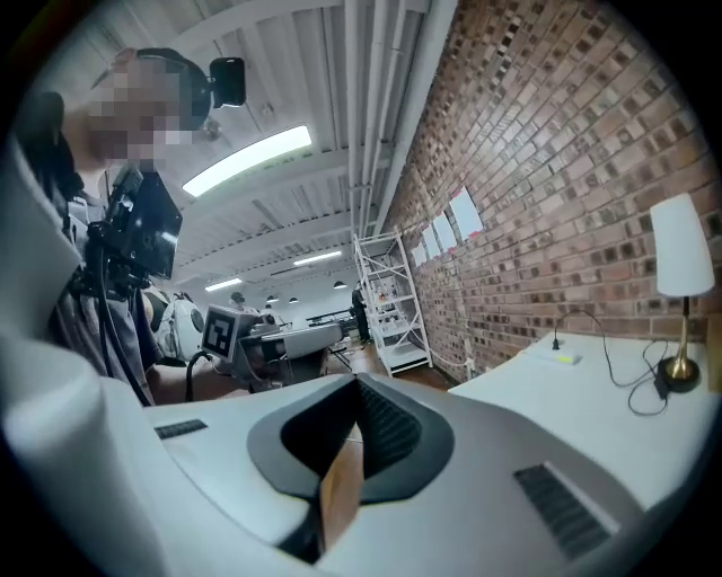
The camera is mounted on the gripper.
Which object, the spot at (337, 290) or the spot at (468, 354), has more distance to the camera? Answer in a sentence.
The spot at (337, 290) sits farther back.
